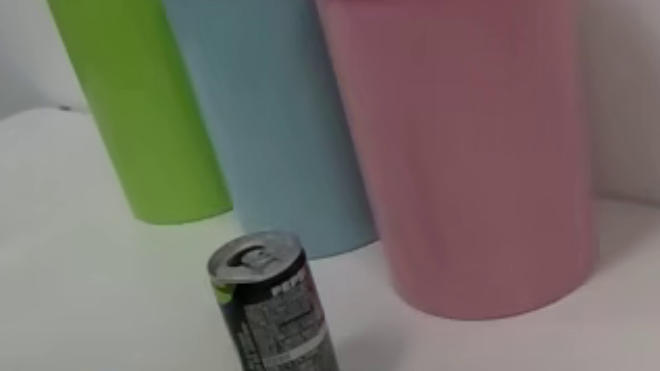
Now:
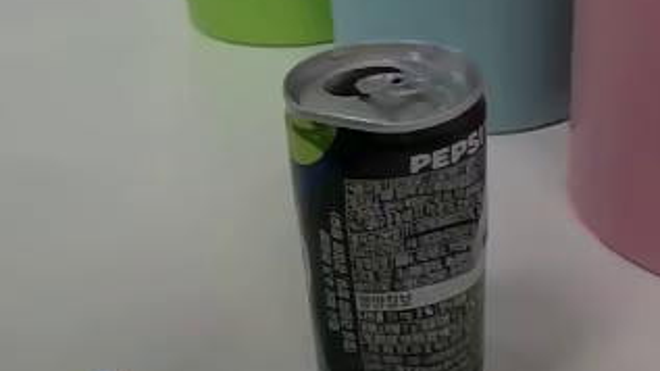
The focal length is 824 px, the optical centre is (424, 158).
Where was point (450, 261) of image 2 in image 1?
[304, 333]
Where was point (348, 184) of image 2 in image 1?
[246, 307]
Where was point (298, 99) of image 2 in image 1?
[215, 273]
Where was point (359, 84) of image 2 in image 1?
[242, 258]
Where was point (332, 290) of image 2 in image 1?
[250, 360]
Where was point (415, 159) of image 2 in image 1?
[274, 289]
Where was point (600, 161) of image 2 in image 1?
[394, 260]
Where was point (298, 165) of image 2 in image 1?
[222, 305]
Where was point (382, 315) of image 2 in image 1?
[277, 367]
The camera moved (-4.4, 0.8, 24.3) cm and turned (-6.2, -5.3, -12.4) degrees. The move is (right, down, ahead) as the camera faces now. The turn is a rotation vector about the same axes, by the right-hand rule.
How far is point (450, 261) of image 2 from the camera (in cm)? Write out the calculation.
Same point in image 1: (304, 333)
Lens distortion: small
With the camera's turn undone = (304, 333) rotated by (6.2, 5.3, 12.4) degrees = (357, 220)
Shift in x = 357 − 450 = -93 px
Pixels from centre = 357 − 424 = -67 px
Depth = (focal length × move right − pixels from centre × move ahead) ÷ shift = (824 × (-4.4) − (-67) × 24.3) ÷ (-93) = (-3625.6 − (-1628.1)) ÷ (-93) = -1997.5 ÷ (-93) = 21.5 cm
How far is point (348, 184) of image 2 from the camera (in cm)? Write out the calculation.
Same point in image 1: (246, 307)
Lens distortion: small
With the camera's turn undone = (246, 307) rotated by (6.2, 5.3, 12.4) degrees = (308, 183)
Shift in x = 308 − 348 = -40 px
Pixels from centre = 308 − 424 = -116 px
Depth = (focal length × move right − pixels from centre × move ahead) ÷ shift = (824 × (-4.4) − (-116) × 24.3) ÷ (-40) = (-3625.6 − (-2818.8)) ÷ (-40) = -806.8 ÷ (-40) = 20.2 cm
